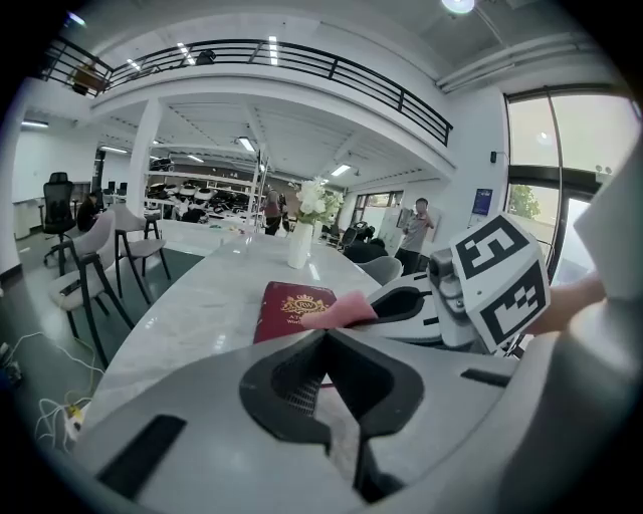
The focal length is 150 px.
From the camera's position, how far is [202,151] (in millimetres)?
1909

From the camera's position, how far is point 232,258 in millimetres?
507

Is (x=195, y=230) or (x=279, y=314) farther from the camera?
(x=195, y=230)

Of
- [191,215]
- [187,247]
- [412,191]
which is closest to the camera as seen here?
[187,247]

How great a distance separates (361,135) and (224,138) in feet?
11.81

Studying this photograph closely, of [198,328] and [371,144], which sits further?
[371,144]

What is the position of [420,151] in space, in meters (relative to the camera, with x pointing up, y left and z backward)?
(1.768, -1.661, -2.008)

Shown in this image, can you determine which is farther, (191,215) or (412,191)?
(412,191)

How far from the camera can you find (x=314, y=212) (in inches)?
18.23

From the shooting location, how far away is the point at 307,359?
0.08 metres

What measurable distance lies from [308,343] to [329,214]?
0.45m

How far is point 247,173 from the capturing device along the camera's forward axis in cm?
484.7

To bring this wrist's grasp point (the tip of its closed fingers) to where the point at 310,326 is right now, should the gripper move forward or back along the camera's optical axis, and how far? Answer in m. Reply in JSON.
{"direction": "forward", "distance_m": 0.062}

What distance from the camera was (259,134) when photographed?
285.6 cm

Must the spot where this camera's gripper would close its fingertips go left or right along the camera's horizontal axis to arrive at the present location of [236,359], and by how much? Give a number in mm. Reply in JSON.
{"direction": "left", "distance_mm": 48}

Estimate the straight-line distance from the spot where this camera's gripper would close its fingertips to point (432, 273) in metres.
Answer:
0.11

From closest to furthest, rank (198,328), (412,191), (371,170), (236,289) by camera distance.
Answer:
1. (198,328)
2. (236,289)
3. (412,191)
4. (371,170)

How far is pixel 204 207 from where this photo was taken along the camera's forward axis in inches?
69.01

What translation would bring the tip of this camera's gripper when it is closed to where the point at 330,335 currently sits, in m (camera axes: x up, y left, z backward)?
(-0.002, 0.003, 0.013)

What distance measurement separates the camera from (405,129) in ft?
5.96

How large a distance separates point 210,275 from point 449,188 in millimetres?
3699

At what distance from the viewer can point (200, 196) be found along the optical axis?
70.33 inches

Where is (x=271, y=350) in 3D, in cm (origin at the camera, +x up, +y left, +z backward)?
(-5.0, 2.6, -7.0)

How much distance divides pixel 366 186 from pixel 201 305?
17.664 ft

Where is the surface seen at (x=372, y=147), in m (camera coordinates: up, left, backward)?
(2.307, -1.062, -2.747)

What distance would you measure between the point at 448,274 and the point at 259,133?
4.25m

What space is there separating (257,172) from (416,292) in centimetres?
221.2
